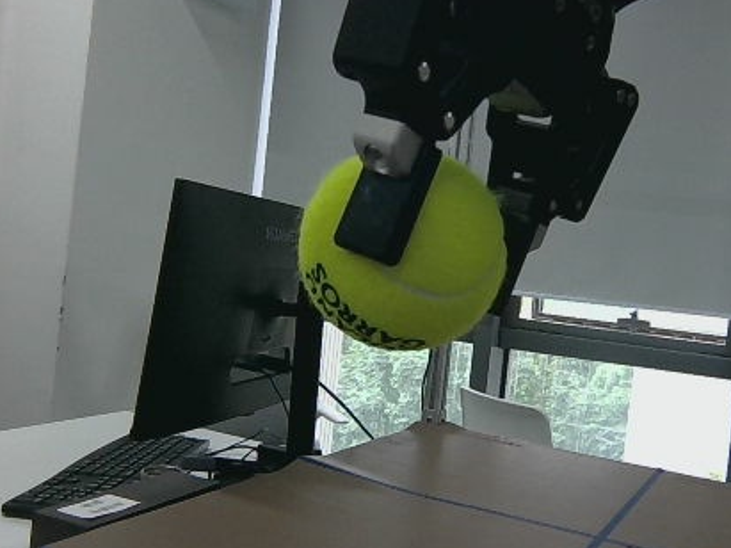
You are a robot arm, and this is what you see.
Input: How much distance separates the camera from point (233,326)?
Output: I'd say 1.154 m.
Input: Estimate the true distance between point (176,43) and point (59,93).
Output: Looks like 0.421 m.
Input: Please report the distance between the lens and point (351,189).
Output: Maybe 0.246 m.
Input: Give the depth of point (580,155) relative to the camera.
Output: Depth: 0.288 m.
Input: I want to know how far point (27,47) is from the camera.
Output: Looks like 2.374 m.
Input: Point (450,267) vs point (176,43): is the first one nearer the camera? Reply YES or NO.
Output: YES
Input: How far off is point (59,93) from whoever took this picture?
Output: 2.324 m or so.
Input: How far does point (27,47) sit from point (351,189)?
Output: ~2.397 m
